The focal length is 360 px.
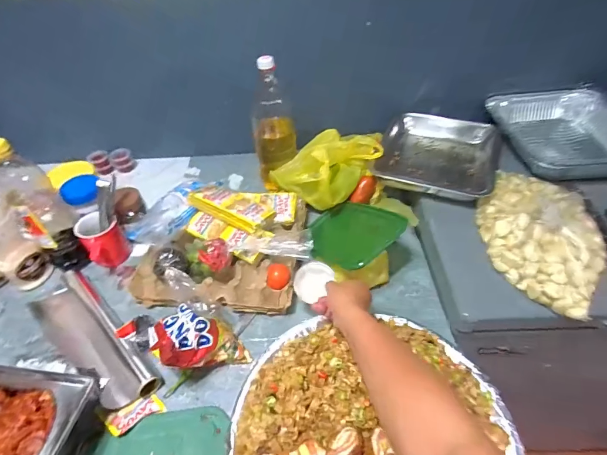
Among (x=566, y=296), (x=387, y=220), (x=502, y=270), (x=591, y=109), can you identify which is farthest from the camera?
(x=591, y=109)

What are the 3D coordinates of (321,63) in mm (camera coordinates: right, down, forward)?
(49, -433, 951)

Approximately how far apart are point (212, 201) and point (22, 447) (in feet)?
1.47

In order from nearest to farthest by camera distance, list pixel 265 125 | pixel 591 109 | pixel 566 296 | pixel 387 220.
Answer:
pixel 566 296, pixel 387 220, pixel 265 125, pixel 591 109

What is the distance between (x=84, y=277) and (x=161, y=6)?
892mm

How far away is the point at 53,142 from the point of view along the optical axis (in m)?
1.24

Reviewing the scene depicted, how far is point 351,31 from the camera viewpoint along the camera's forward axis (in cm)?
90.7

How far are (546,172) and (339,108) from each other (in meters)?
0.51

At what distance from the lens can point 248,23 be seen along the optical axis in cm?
119.3

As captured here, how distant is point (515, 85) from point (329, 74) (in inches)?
18.22

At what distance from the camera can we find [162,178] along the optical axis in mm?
983

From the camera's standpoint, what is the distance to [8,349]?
2.043ft

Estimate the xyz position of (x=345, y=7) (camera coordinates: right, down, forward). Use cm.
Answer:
(10.3, -54.1, 88.4)

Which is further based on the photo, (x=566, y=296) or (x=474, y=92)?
(x=474, y=92)

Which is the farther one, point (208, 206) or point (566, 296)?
point (208, 206)

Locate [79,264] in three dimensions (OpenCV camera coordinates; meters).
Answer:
(-0.455, 0.076, 0.732)

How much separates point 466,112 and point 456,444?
33.62 inches

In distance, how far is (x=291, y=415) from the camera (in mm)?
467

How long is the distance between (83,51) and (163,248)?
87.1 centimetres

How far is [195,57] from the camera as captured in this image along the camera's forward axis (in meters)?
1.24

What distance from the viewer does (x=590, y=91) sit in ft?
2.85

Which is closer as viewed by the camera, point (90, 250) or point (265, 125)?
point (90, 250)

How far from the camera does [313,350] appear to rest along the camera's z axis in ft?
1.71
